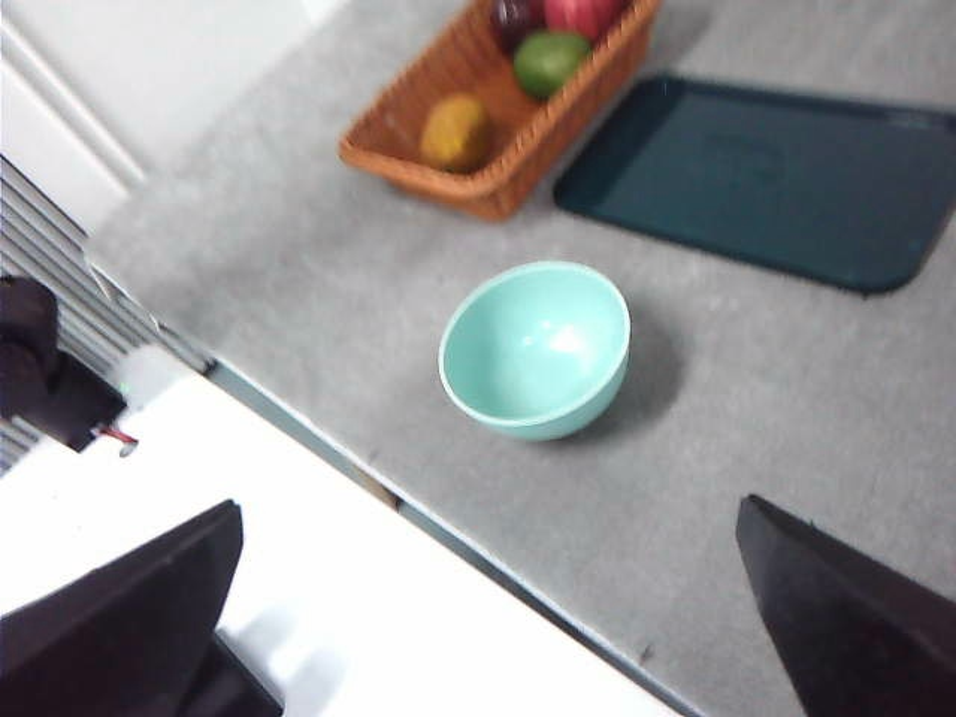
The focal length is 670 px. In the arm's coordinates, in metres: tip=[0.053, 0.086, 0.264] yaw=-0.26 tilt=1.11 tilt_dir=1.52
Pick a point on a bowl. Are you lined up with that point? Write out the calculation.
Bowl: at (534, 348)
Spot straight below the gripper: below the image
Offset right in the image ≈ -0.060 m
Offset up in the image ≈ 0.244 m
Image right, in the arm's axes = (cos(yaw), sin(yaw)) = (cos(-0.26), sin(-0.26)) = (0.966, -0.257)
Image up, in the arm's axes = (-sin(yaw), cos(yaw)) = (0.257, 0.966)
Move = offset right · image right + offset up · image up = -0.060 · (0.966, -0.257) + 0.244 · (0.257, 0.966) = (0.005, 0.251) m
Target = tip + move = (0.053, 0.086) + (0.005, 0.251) = (0.058, 0.337) m
Length of the move = √(0.005² + 0.251²) = 0.251 m
Lined up (within 0.02 m)? 0.251 ≥ 0.02, so no
